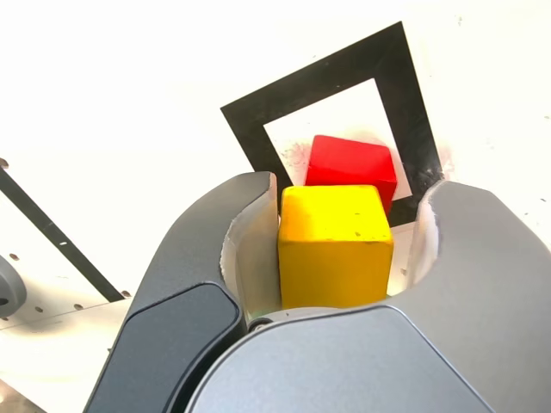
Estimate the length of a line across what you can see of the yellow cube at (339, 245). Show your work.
Real span: about 3.8 cm
Endpoints: (278, 247), (392, 245)
Span in pixels = sqrt((392 - 278)^2 + (247 - 245)^2) = 114 px
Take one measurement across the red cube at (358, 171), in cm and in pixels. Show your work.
Real span: about 4.1 cm
Endpoints: (309, 158), (396, 182)
Span in pixels = sqrt((396 - 309)^2 + (182 - 158)^2) = 90 px
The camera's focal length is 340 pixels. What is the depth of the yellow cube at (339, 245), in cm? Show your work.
Depth = focal length * real span / span in pixels = 340 * 3.8 / 114 = 11.3 cm
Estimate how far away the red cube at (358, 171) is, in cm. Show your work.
Depth = focal length * real span / span in pixels = 340 * 4.1 / 90 = 15.5 cm
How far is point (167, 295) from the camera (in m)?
0.073
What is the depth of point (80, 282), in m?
0.294
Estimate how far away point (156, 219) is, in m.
0.237
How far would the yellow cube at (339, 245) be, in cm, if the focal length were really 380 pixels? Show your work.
Depth = focal length * real span / span in pixels = 380 * 3.8 / 114 = 12.7 cm
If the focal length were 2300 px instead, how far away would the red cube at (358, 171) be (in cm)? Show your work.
Depth = focal length * real span / span in pixels = 2300 * 4.1 / 90 = 104.8 cm
